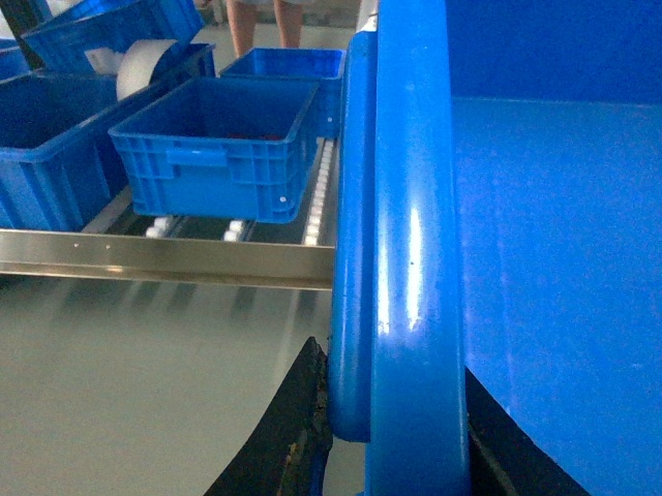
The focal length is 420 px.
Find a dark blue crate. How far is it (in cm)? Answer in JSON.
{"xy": [111, 25], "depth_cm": 103.7}
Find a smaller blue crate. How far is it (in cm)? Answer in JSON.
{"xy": [240, 164], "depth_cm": 72.7}
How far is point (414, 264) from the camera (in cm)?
7.8
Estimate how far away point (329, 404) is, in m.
0.078
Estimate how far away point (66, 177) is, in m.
0.705
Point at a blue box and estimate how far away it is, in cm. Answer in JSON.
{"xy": [63, 173], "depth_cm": 69.8}
